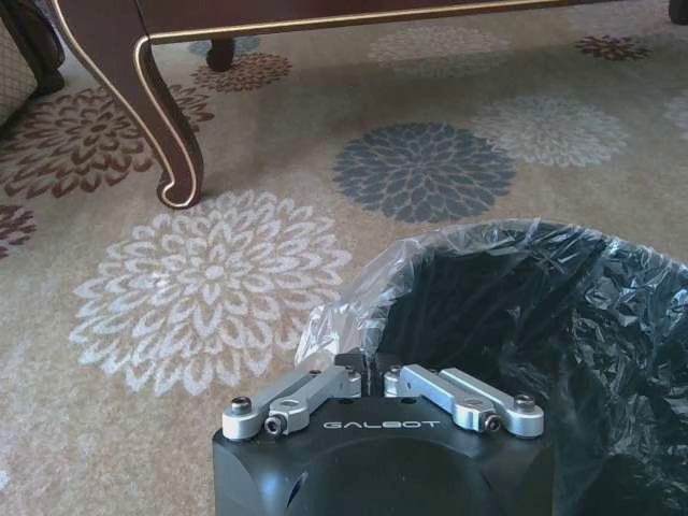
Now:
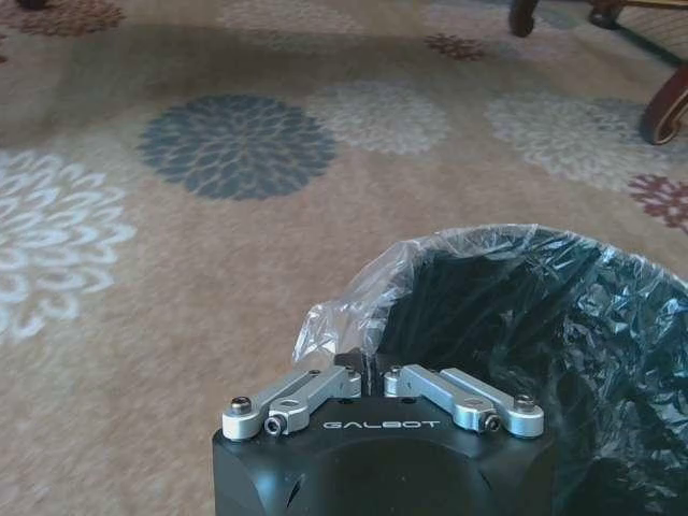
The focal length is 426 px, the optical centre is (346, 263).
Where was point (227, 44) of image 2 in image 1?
[384, 77]
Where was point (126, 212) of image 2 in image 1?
[339, 238]
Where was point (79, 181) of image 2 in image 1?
[293, 213]
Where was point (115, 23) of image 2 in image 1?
[286, 72]
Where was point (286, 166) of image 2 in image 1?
[470, 187]
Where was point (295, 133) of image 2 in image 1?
[469, 155]
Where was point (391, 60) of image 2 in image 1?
[546, 72]
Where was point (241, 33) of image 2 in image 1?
[394, 65]
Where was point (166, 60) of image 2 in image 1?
[335, 99]
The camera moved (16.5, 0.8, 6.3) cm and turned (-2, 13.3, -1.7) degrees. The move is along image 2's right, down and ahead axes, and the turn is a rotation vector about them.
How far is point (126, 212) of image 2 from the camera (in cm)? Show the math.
In image 1: (339, 238)
Lens distortion: small
Corrected for the turn = (339, 238) rotated by (2, -13.3, 1.7) degrees = (239, 220)
Parallax in x = 239 - 126 = 113 px
Pixels from centre = 239 - 346 = -107 px
Depth = (focal length * move right - pixels from centre * move ahead) / parallax = (426 * 16.5 - (-107) * 6.3) / 113 = (7029 - (-674.1)) / 113 = 7703.1 / 113 = 68.2 cm
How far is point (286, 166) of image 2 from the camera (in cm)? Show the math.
In image 1: (470, 187)
Lens distortion: small
Corrected for the turn = (470, 187) rotated by (2, -13.3, 1.7) degrees = (371, 177)
Parallax in x = 371 - 286 = 85 px
Pixels from centre = 371 - 346 = 25 px
Depth = (focal length * move right - pixels from centre * move ahead) / parallax = (426 * 16.5 - 25 * 6.3) / 85 = (7029 - 157.5) / 85 = 6871.5 / 85 = 80.8 cm
